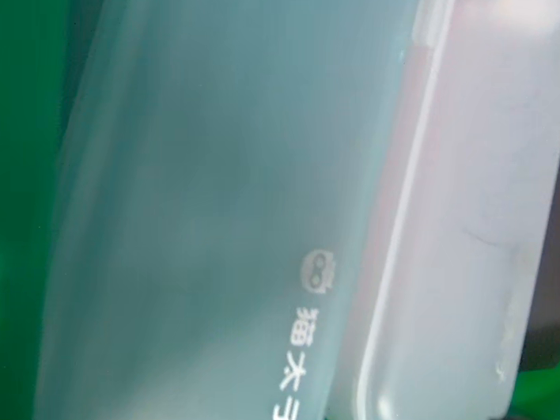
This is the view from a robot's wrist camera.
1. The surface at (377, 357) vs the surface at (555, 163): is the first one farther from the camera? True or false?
false
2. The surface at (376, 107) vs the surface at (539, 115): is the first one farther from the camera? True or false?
false
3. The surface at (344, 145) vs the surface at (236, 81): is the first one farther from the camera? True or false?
true
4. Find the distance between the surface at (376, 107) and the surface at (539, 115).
about 7.2 centimetres
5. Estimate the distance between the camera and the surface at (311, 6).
about 12.2 centimetres
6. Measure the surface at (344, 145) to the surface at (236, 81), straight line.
about 3.4 centimetres
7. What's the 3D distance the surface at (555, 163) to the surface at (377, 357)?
about 9.4 centimetres
